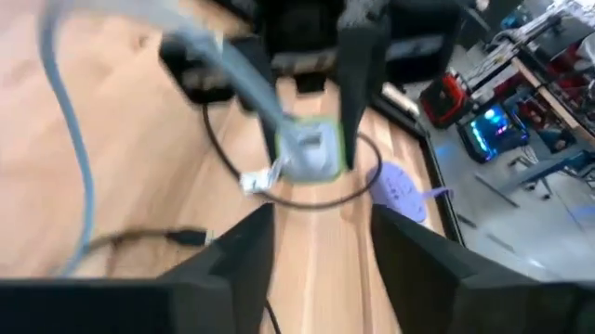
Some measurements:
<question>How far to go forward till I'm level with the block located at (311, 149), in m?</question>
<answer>Depth-wise, along the approach, the block located at (311, 149) lies in front of the fingers by 0.040 m.</answer>
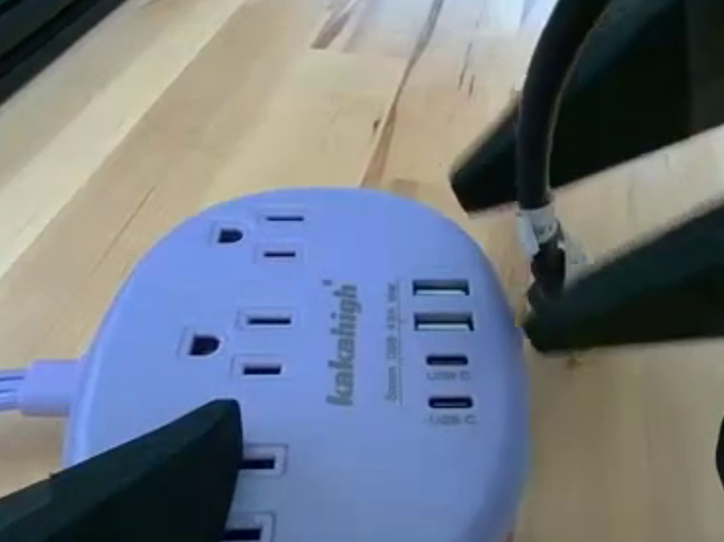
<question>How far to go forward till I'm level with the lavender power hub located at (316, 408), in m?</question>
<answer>Depth-wise, along the approach, the lavender power hub located at (316, 408) lies in front of the fingers by 0.007 m.</answer>
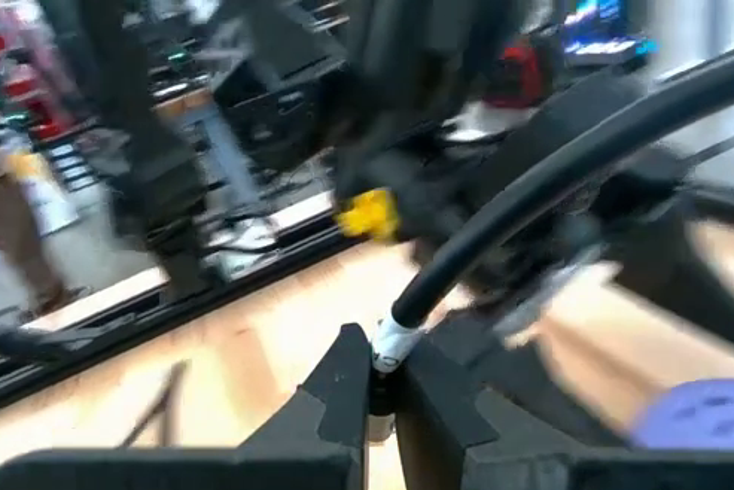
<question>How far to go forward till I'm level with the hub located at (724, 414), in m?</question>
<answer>Depth-wise, along the approach, the hub located at (724, 414) lies in front of the fingers by 0.063 m.</answer>
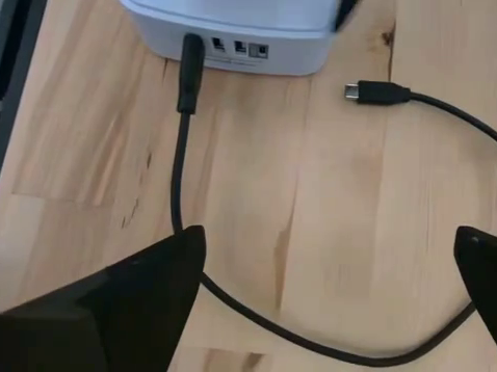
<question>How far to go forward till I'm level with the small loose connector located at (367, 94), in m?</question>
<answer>Depth-wise, along the approach, the small loose connector located at (367, 94) lies in front of the fingers by 0.091 m.</answer>
